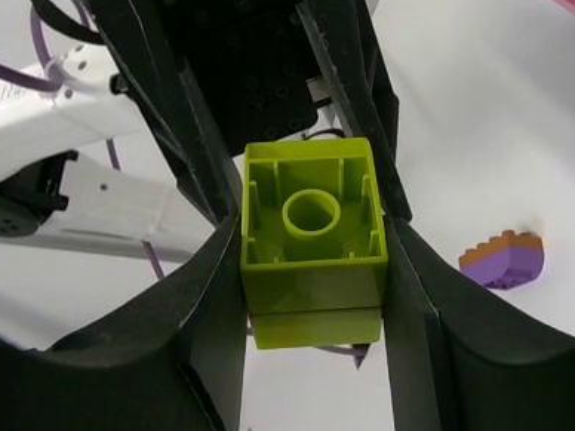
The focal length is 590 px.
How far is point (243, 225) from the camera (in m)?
0.13
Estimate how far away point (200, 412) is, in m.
0.08
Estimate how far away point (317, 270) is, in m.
0.12
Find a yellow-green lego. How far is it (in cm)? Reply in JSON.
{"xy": [322, 200], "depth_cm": 13.7}
